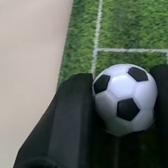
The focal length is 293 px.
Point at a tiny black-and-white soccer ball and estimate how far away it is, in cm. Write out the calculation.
Position in the image: (125, 99)
Opposite edges: (117, 64), (134, 131)
Apparent size = √((134 - 117)² + (131 - 64)²) = 69 px
Real size ≈ 2.0 cm
Depth = focal length × real size / apparent size = 293 × 2.0 / 69 = 8.5 cm
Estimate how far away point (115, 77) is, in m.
0.084
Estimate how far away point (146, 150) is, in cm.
9.3
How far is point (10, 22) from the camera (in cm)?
13.6
